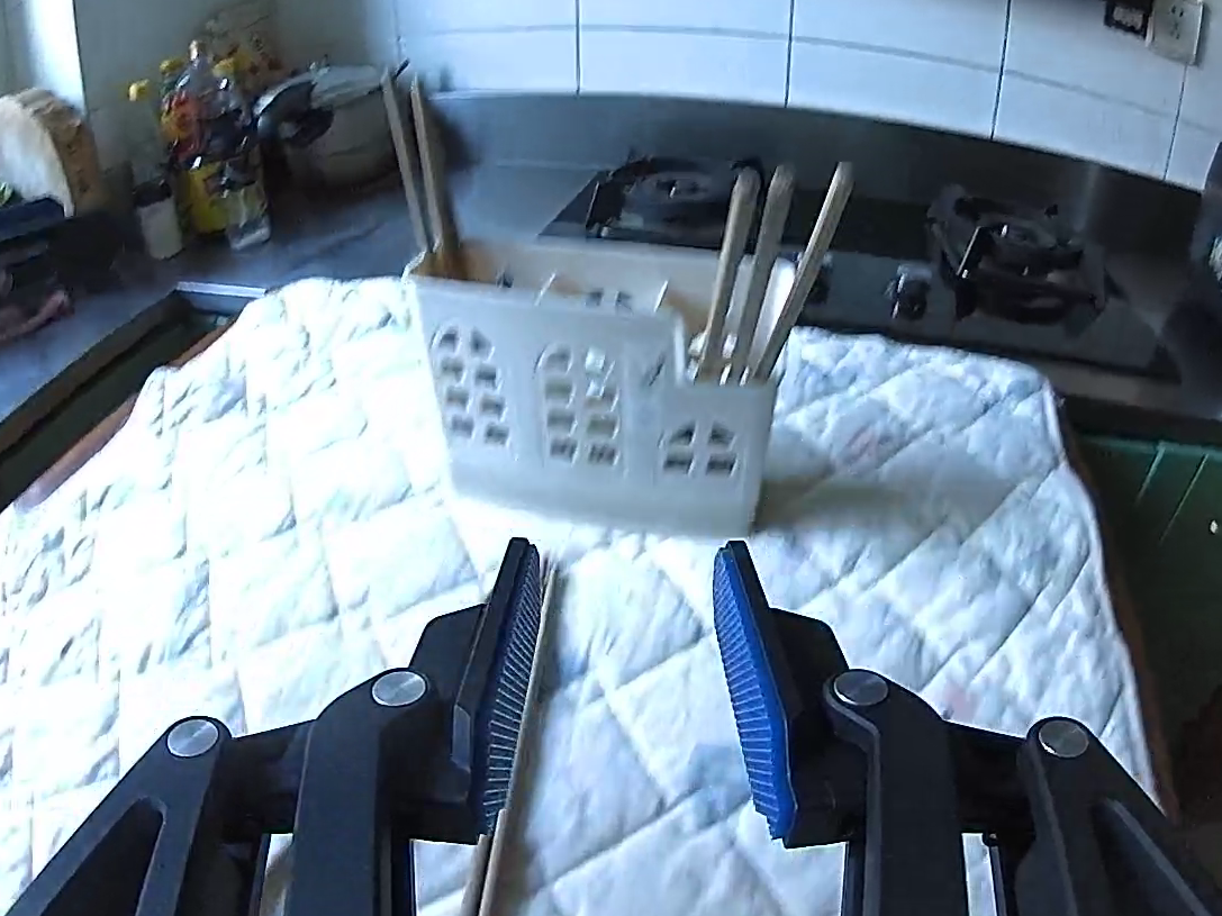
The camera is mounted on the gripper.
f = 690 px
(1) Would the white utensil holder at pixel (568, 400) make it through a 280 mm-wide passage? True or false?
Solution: True.
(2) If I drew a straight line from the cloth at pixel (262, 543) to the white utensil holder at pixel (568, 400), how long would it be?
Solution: 209 mm.
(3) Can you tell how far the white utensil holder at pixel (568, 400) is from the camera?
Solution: 349 mm.
